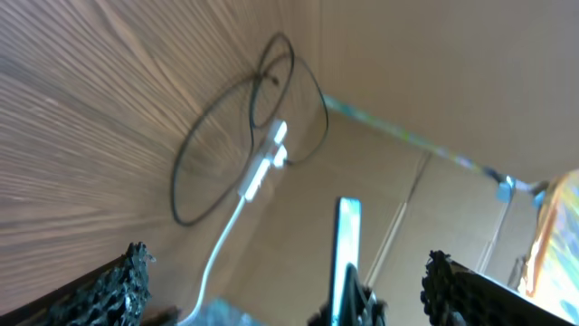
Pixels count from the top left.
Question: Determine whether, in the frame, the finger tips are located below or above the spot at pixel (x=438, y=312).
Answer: Above

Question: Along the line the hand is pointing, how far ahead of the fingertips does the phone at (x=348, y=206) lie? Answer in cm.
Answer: About 24.6 cm

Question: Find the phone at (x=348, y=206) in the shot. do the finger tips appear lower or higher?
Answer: Lower

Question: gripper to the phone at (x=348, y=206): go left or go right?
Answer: Right

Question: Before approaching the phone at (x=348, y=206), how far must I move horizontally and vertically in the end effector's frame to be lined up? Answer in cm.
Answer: 7.6 cm to the right, then 14.6 cm down

